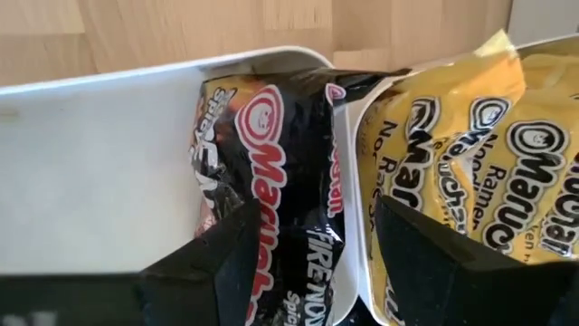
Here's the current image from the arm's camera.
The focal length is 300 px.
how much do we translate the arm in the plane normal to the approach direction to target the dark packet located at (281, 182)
left by 1.3 centimetres, up by 1.6 centimetres
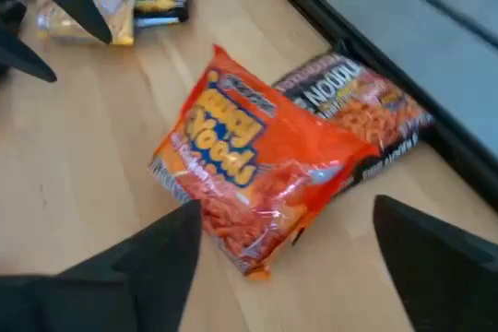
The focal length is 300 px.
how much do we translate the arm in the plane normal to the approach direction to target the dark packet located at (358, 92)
right by 6.7 centimetres, up by 2.8 centimetres
